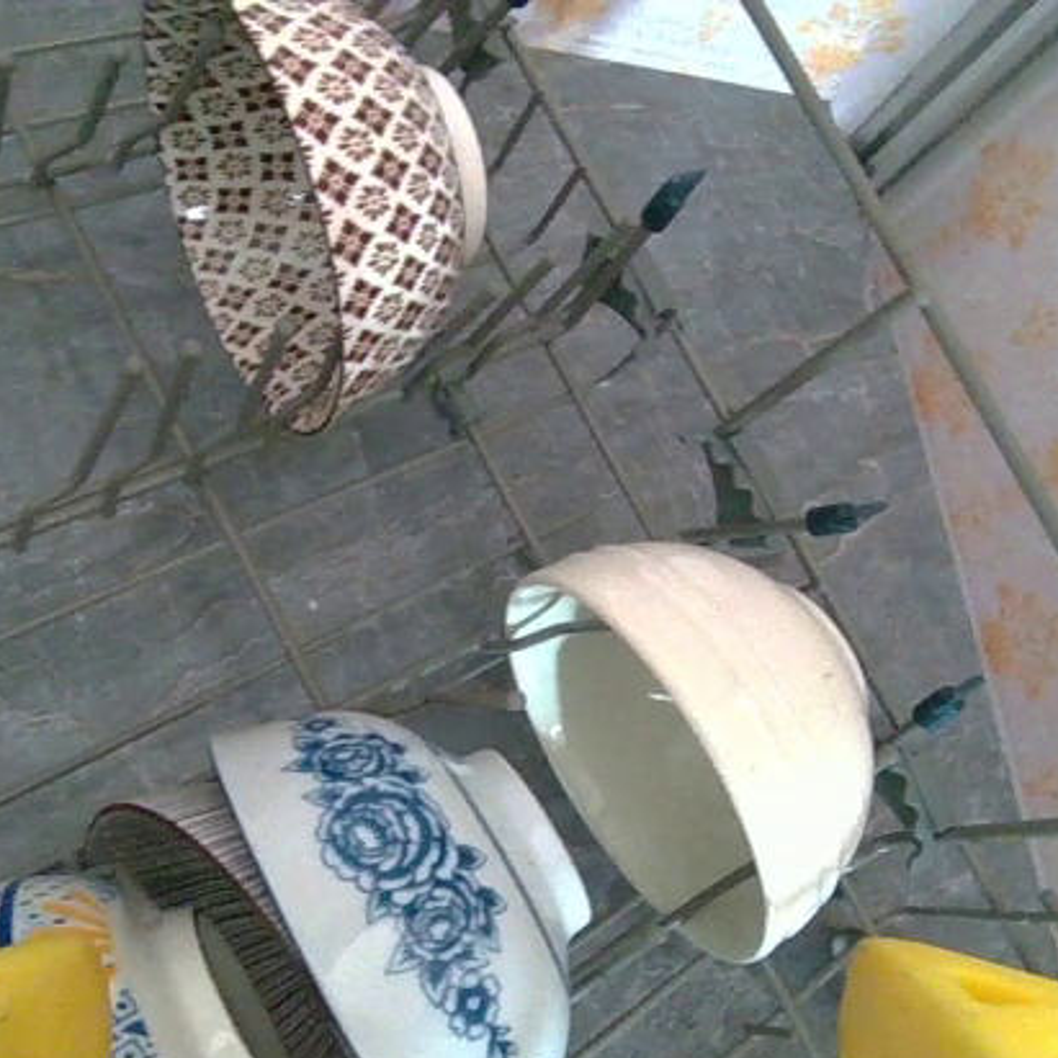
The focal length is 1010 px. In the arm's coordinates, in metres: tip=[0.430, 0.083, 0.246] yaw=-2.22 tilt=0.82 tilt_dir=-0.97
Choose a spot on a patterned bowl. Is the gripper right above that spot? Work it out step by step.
Patterned bowl: pixel (320, 155)
Where the gripper would land: (306, 964)
Offset right in the image ≈ -0.008 m
Offset up in the image ≈ 0.161 m
Image right, in the arm's axes = (cos(yaw), sin(yaw)) = (cos(-2.22), sin(-2.22)) = (-0.605, -0.797)
Image up, in the arm's axes = (-sin(yaw), cos(yaw)) = (0.797, -0.605)
Move = offset right × image right + offset up × image up = -0.008 × (-0.605, -0.797) + 0.161 × (0.797, -0.605) = (0.133, -0.091) m
Target = tip + move = (0.430, 0.083) + (0.133, -0.091) = (0.563, -0.008) m
Distance to move = √(0.133² + (-0.091)²) = 0.161 m
Lined up (within 0.02 m)? 0.161 ≥ 0.02, so no
